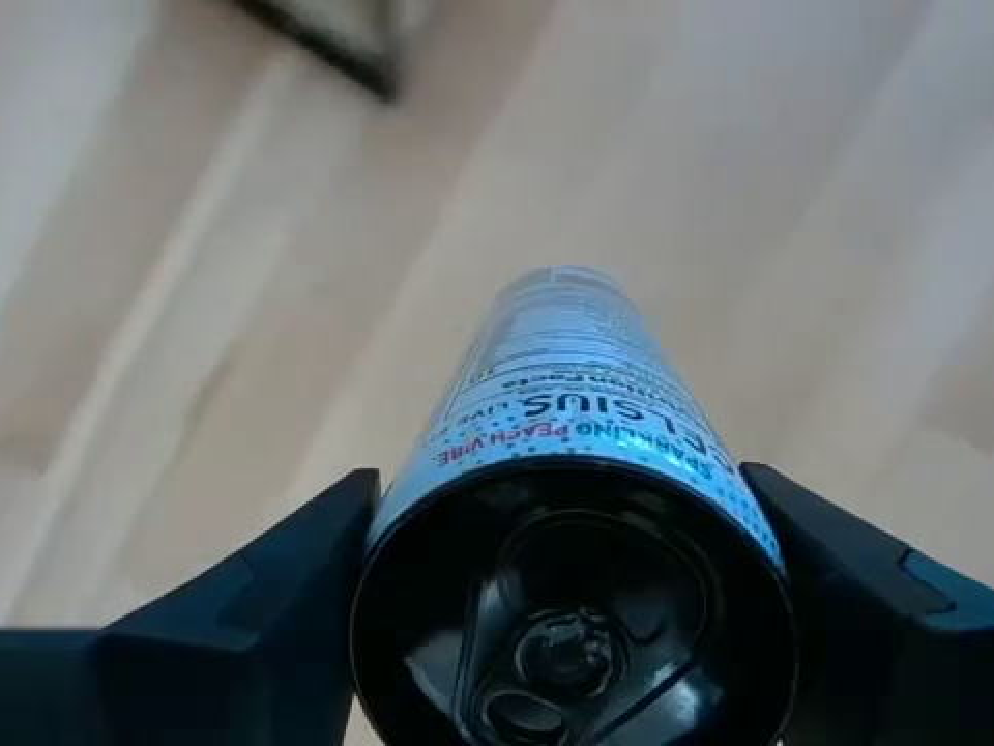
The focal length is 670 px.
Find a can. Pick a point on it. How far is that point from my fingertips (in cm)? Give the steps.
Where the fingertips would meet: at (530, 497), depth: about 11.0 cm
Can: at (574, 618), depth: about 7.9 cm
Ahead = object depth - fingertip depth = 7.9 - 11.0 = -3.1 cm
Right of the fingertips: about 0.3 cm
Down from the fingertips: about 0.9 cm
Total distance = sqrt(ahead^2 + right^2 + down^2) = sqrt((-3.1)^2 + 0.3^2 + 0.9^2) = 3.2 cm
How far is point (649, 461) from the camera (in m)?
0.078
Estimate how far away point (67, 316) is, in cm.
28.3
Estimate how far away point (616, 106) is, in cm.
28.9
